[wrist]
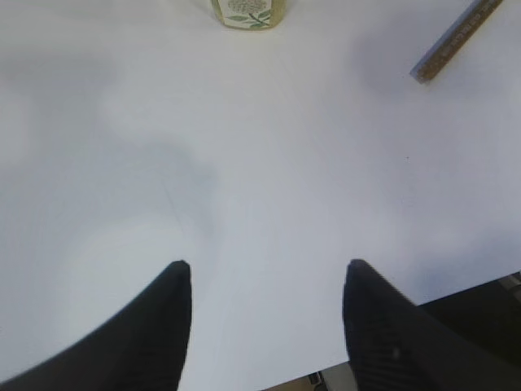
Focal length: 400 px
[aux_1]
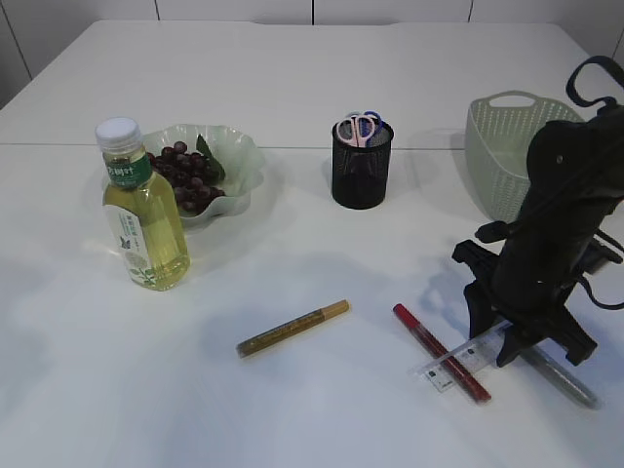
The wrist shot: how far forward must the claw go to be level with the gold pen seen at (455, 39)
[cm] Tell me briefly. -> The gold pen seen at (455, 39) is 24.6 cm ahead.
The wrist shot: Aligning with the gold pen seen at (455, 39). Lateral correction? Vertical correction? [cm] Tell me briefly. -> Go 15.4 cm right and 6.4 cm up.
